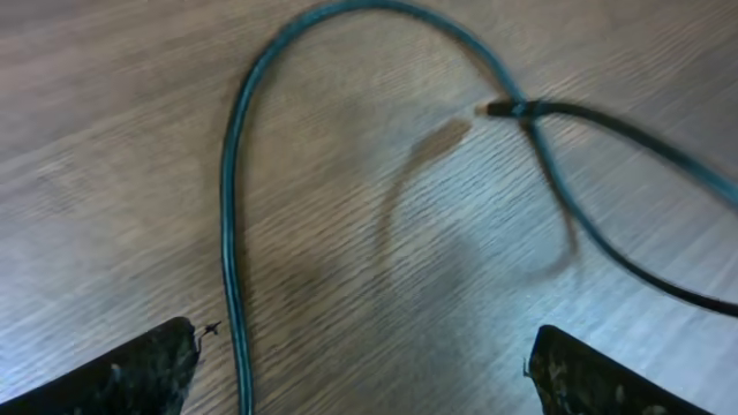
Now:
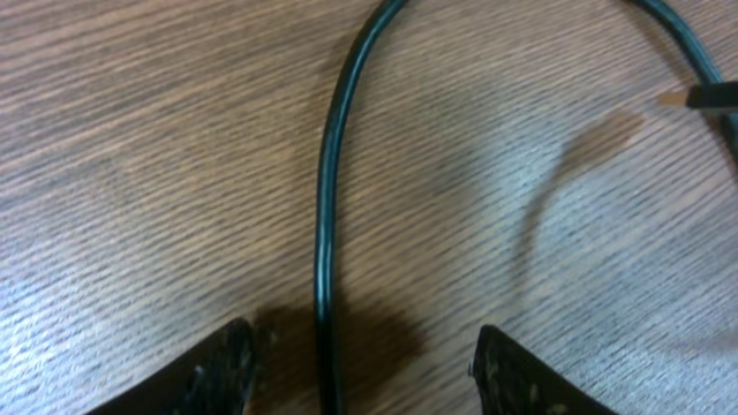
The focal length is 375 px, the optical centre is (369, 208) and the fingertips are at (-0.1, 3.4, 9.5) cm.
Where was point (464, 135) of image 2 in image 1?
[335, 143]
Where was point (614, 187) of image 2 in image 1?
[451, 175]
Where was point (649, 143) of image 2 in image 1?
[476, 142]
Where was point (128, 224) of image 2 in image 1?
[66, 225]
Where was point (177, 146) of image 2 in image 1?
[103, 163]
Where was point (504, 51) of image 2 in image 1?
[364, 77]
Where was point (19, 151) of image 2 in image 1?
out of view
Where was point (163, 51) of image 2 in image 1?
[87, 89]
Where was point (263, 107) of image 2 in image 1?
[174, 129]
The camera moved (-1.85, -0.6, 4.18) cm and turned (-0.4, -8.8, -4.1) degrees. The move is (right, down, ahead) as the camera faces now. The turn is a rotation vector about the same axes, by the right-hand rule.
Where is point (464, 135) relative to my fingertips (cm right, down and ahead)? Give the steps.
Same point in image 1: (335, 143)
Lens distortion: small
Corrected for the turn = (335, 143) rotated by (0.4, 8.8, 4.1) degrees = (397, 140)
Shift in x = 397 - 464 = -67 px
Pixels from centre = 397 - 369 = 28 px
Depth = (focal length * move right - pixels from centre * move ahead) / shift = (375 * (-1.85) - 28 * 4.18) / (-67) = (-693.75 - 117.04) / (-67) = -810.79 / (-67) = 12.1 cm
Right of the camera = (x - centre x) * depth / focal length = (464 - 369) * 12.1 / 375 = 3.1 cm
Down from the camera = (y - centre y) * depth / focal length = (135 - 208) * 12.1 / 375 = -2.4 cm
Offset = (right, down, depth) - fingertips = (3.1, -2.4, 12.1) - (-0.1, 3.4, 9.5) = (3.2, -5.8, 2.6) cm
If I closed now, would that point be between the fingertips? no
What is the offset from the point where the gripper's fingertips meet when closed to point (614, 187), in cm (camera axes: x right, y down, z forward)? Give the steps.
Same point in image 1: (451, 175)
Lens distortion: small
Corrected for the turn = (451, 175) rotated by (0.4, 8.8, 4.1) degrees = (516, 179)
Shift in x = 516 - 614 = -98 px
Pixels from centre = 516 - 369 = 147 px
Depth = (focal length * move right - pixels from centre * move ahead) / shift = (375 * (-1.85) - 147 * 4.18) / (-98) = (-693.75 - 614.46) / (-98) = -1308.21 / (-98) = 13.3 cm
Right of the camera = (x - centre x) * depth / focal length = (614 - 369) * 13.3 / 375 = 8.7 cm
Down from the camera = (y - centre y) * depth / focal length = (187 - 208) * 13.3 / 375 = -0.7 cm
Offset = (right, down, depth) - fingertips = (8.7, -0.7, 13.3) - (-0.1, 3.4, 9.5) = (8.8, -4.1, 3.8) cm
If I closed now, would that point be between the fingertips? no
